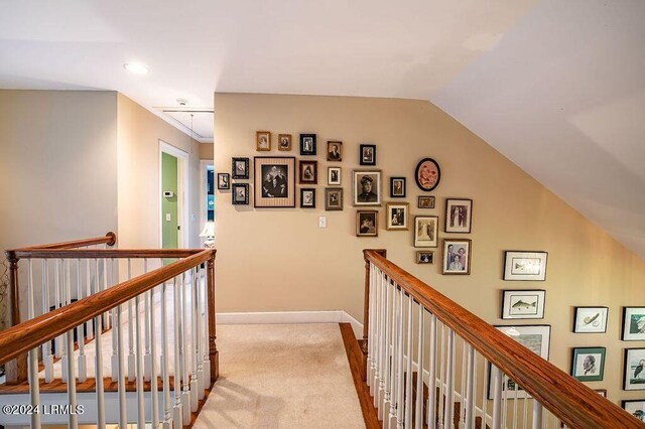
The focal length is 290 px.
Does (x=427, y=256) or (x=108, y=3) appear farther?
(x=427, y=256)

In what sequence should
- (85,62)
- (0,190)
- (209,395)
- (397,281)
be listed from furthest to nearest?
(0,190) → (85,62) → (209,395) → (397,281)

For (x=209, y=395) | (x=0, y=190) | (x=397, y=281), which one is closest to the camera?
(x=397, y=281)

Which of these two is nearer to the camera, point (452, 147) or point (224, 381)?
point (224, 381)

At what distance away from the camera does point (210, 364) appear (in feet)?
6.60

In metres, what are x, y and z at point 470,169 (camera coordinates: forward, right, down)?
(3.16, 1.63, -0.50)

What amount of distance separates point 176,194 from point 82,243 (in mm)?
1997

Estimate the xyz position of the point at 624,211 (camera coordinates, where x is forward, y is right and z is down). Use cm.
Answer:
(273, 288, -2)

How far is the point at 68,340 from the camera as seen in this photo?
3.07 ft

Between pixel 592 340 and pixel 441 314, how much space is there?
370 cm

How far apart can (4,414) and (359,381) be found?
244 cm

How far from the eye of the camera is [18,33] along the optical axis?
78.1 inches

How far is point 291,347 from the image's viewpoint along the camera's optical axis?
2527 millimetres

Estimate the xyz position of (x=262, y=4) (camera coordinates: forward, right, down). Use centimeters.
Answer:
(171, -36, -126)

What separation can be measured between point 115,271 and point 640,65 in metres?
4.49

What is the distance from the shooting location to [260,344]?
2.59 meters

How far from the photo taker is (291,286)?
10.1 feet

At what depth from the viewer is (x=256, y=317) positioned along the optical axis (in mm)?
3051

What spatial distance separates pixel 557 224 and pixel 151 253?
13.4 ft

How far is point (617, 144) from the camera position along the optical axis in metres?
2.12

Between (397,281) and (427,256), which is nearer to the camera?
(397,281)

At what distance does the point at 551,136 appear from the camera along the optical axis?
8.09ft

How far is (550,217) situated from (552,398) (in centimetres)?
337
